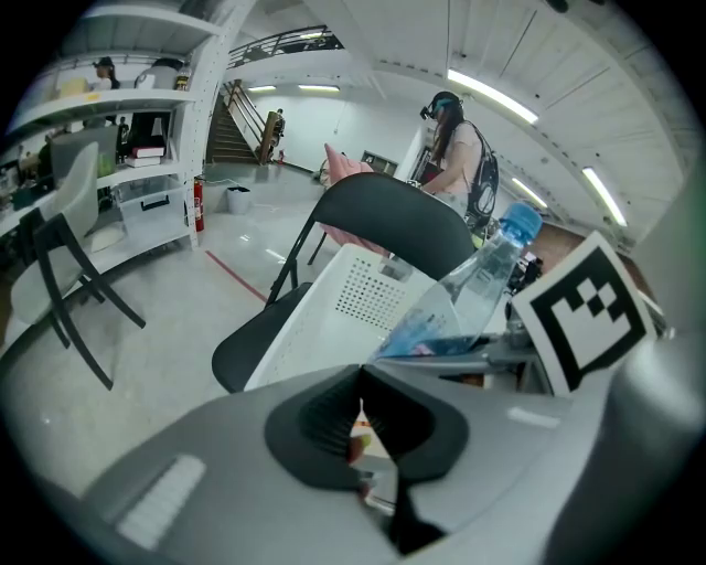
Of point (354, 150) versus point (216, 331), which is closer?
point (216, 331)

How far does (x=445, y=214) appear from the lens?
0.379 metres

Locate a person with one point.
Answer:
(452, 155)

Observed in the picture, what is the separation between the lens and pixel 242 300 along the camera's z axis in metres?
0.832

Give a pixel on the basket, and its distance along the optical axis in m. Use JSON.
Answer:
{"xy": [354, 297], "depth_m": 0.429}

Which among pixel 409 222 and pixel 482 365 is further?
pixel 409 222

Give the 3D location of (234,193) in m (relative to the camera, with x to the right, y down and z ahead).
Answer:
(-1.296, -0.927, 1.371)

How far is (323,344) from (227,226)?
64.28 inches

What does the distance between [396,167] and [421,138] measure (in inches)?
64.28

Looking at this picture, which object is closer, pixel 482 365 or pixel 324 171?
pixel 482 365

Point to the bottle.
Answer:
(485, 275)

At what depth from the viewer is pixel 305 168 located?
153.44 inches

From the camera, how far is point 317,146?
3.558 metres

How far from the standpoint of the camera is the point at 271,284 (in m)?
1.018

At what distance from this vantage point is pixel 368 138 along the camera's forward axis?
3170mm

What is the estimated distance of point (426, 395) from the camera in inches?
2.56

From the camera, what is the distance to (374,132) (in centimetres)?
307.9

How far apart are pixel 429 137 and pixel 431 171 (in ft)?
5.217

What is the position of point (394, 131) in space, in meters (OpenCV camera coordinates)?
(0.798, -3.412, 2.955)

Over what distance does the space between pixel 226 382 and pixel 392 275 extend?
414mm
